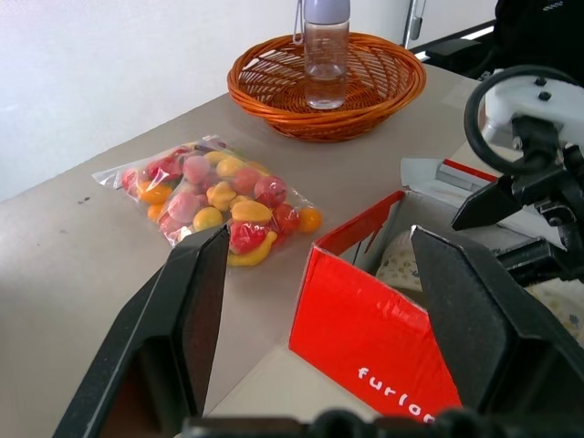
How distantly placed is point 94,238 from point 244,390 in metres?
0.239

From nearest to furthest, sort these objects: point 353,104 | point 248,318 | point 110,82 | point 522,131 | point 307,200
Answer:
point 522,131
point 248,318
point 307,200
point 353,104
point 110,82

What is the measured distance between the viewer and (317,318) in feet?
0.746

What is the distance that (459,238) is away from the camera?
8.4 centimetres

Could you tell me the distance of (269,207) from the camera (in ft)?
1.133

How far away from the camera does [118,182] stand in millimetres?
410

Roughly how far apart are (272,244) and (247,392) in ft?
0.424

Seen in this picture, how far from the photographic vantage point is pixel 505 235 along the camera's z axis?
0.272 m

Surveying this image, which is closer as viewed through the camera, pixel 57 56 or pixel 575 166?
pixel 575 166

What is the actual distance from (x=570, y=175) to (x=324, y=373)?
0.646 ft

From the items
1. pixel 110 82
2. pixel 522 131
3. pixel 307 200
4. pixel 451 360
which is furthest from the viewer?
pixel 110 82

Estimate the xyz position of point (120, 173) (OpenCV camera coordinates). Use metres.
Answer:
(-0.196, -0.054, 0.410)

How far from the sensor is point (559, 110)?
0.169 meters

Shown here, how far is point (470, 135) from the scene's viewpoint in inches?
7.36

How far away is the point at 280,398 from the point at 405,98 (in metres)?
0.351

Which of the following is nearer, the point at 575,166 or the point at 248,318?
the point at 575,166

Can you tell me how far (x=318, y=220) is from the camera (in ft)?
1.156

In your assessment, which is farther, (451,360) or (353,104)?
(353,104)

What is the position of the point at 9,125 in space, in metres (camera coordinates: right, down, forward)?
(-0.506, -0.171, 0.633)

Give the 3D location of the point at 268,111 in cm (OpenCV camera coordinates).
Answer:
(-2.8, -12.8, 42.3)

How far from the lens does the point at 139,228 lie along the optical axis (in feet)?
1.276

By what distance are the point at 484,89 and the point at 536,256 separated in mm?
97

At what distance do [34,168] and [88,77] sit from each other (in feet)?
0.692
